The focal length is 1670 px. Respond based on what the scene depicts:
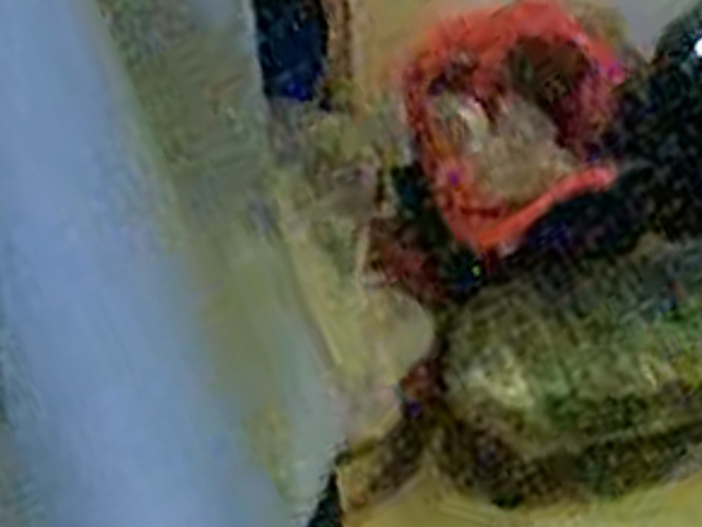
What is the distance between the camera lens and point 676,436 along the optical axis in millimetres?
1519

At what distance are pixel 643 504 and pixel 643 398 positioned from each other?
98 millimetres

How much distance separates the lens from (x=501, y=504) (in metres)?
1.571

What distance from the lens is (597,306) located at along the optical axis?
152.6cm

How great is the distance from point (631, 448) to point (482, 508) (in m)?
0.158

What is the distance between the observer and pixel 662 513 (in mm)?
1520

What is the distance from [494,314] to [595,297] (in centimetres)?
9.6

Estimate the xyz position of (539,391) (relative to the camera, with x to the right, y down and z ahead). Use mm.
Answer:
(173, 117, 1519)

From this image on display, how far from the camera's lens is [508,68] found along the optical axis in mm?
1582

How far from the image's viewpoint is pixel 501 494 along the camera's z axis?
5.141 feet

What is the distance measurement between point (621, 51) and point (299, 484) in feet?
4.109

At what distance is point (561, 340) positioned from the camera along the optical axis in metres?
1.518

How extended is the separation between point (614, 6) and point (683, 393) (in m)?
0.406

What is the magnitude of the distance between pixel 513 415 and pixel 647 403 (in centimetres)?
12.4

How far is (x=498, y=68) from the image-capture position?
5.190ft

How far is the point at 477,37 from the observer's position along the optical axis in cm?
158.3

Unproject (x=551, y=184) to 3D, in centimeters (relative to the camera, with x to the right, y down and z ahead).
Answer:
(18.9, -7.5, 156.1)

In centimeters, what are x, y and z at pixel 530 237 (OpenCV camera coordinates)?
(16.8, -2.5, 155.4)
